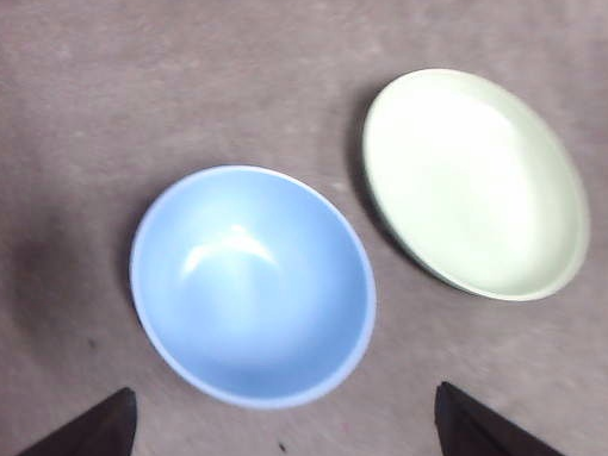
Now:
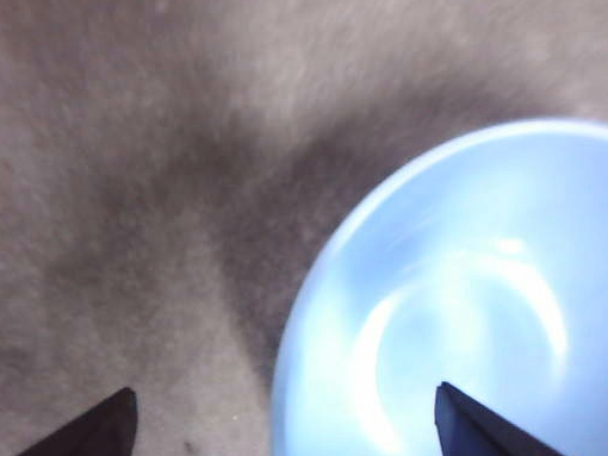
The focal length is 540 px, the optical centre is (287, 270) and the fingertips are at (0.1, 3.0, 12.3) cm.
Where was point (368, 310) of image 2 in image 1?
[178, 263]
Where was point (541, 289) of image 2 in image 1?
[265, 255]
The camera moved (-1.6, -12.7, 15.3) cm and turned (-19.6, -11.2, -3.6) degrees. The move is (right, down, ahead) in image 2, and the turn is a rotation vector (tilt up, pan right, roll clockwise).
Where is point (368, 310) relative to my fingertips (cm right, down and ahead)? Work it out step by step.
Same point in image 1: (178, 263)
Lens distortion: small
Corrected for the turn = (178, 263) rotated by (19.6, 11.2, 3.6) degrees = (289, 68)
Shift in y = 68 - 310 = -242 px
Pixels from centre = 68 - 270 = -202 px
Depth = (focal length * move down - pixels from centre * move ahead) / shift = (540 * (-12.7) - (-202) * 15.3) / (-242) = (-6858 - (-3090.6)) / (-242) = -3767.4 / (-242) = 15.6 cm
Right of the camera = (x - centre x) * depth / focal length = (368 - 287) * 15.6 / 540 = 2.3 cm
Down from the camera = (y - centre y) * depth / focal length = (310 - 270) * 15.6 / 540 = 1.2 cm
From the fingertips = (right, down, depth) - fingertips = (2.3, 1.2, 15.6) - (0.1, 3.0, 12.3) = (2.2, -1.8, 3.3) cm
Between the fingers? no
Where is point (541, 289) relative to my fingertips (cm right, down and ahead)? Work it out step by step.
Same point in image 1: (265, 255)
Lens distortion: small
Corrected for the turn = (265, 255) rotated by (19.6, 11.2, 3.6) degrees = (382, 61)
Shift in y = 61 - 289 = -228 px
Pixels from centre = 61 - 270 = -209 px
Depth = (focal length * move down - pixels from centre * move ahead) / shift = (540 * (-12.7) - (-209) * 15.3) / (-228) = (-6858 - (-3197.7)) / (-228) = -3660.3 / (-228) = 16.1 cm
Right of the camera = (x - centre x) * depth / focal length = (541 - 287) * 16.1 / 540 = 7.6 cm
Down from the camera = (y - centre y) * depth / focal length = (289 - 270) * 16.1 / 540 = 0.6 cm
From the fingertips = (right, down, depth) - fingertips = (7.6, 0.6, 16.1) - (0.1, 3.0, 12.3) = (7.5, -2.4, 3.8) cm
Between the fingers? no
